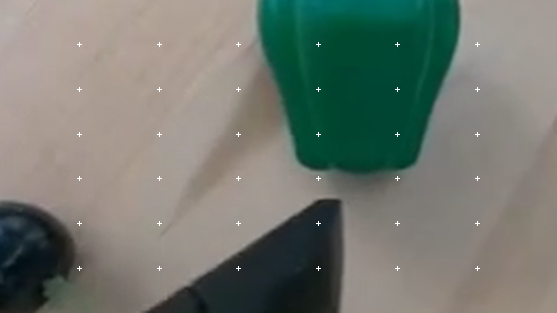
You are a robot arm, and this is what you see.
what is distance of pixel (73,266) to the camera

18.7 centimetres.

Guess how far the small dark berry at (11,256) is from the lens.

16.5 centimetres.

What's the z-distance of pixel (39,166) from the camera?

19.1 centimetres.

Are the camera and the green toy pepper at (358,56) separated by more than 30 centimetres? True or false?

False.

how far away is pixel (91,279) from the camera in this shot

18.7 centimetres.

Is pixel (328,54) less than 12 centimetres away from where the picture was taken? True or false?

False.

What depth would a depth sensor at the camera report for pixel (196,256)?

18.7 centimetres.

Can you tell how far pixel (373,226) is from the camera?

18.5 centimetres.

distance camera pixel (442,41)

15.2 centimetres.

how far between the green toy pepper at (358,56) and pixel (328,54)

0.7 centimetres.

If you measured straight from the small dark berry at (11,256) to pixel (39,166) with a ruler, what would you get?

3.2 centimetres.

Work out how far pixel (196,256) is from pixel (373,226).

4.6 centimetres.

